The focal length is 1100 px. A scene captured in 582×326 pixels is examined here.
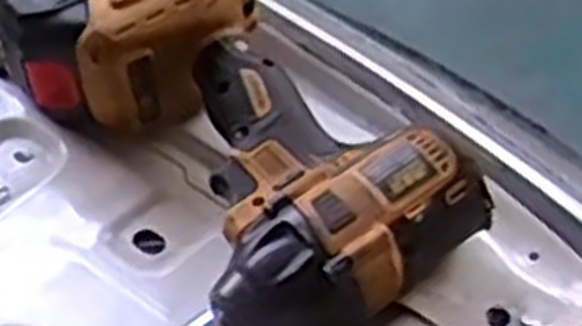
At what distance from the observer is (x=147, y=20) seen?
523 millimetres

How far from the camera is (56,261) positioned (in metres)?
0.52

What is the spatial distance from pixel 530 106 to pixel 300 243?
7.753 ft

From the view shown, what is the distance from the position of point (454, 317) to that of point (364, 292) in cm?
5.1

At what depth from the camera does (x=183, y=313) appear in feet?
1.59

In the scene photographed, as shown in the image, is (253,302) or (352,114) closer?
(253,302)

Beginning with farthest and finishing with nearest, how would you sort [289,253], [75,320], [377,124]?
1. [377,124]
2. [75,320]
3. [289,253]

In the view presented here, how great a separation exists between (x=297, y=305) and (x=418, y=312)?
63 mm

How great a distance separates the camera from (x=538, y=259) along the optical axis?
0.50m

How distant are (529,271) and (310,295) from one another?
0.368 feet

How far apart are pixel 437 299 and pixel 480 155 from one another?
91mm

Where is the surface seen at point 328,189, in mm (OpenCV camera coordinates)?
(16, 11, 460)

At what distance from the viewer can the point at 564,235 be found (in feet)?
1.66

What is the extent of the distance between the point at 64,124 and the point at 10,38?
2.19 inches

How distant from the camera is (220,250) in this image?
0.50m

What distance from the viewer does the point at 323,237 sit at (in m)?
0.45

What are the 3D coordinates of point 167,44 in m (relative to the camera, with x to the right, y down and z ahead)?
(-0.059, -0.057, 0.535)

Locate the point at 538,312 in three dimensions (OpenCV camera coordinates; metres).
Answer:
(0.106, 0.064, 0.470)

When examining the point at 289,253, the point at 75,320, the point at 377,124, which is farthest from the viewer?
the point at 377,124

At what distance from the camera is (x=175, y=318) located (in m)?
0.48

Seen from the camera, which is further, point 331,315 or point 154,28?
point 154,28

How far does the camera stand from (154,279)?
50.2 cm

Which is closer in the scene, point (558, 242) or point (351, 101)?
point (558, 242)
